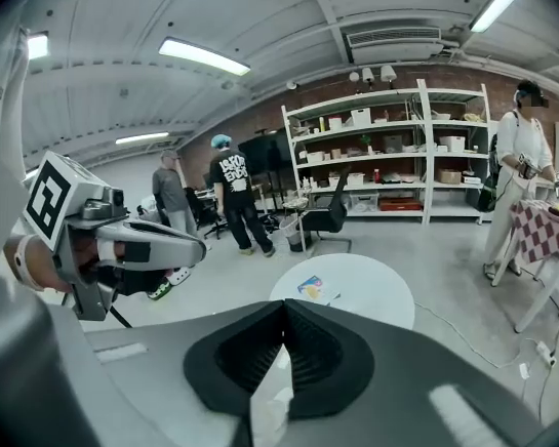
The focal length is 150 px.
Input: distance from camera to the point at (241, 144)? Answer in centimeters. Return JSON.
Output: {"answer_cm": 313}
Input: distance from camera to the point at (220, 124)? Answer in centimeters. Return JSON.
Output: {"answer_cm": 373}
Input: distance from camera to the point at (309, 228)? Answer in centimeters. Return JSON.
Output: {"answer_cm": 168}
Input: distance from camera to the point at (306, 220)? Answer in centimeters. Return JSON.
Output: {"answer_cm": 167}
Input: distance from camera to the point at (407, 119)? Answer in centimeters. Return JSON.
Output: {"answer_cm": 154}
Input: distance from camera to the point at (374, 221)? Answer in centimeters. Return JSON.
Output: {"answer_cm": 227}
